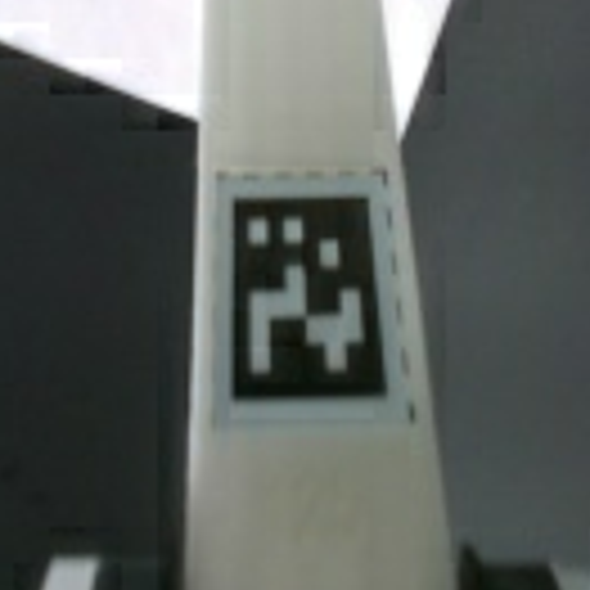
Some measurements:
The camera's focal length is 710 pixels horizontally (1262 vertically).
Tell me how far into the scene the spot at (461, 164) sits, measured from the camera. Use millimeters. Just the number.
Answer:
235
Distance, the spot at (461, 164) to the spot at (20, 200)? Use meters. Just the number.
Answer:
0.145
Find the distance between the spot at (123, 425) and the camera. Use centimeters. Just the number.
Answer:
28.4
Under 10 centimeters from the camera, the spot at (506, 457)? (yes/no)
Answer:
no
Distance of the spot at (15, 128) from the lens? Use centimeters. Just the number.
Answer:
21.7
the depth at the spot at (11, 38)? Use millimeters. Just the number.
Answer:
167
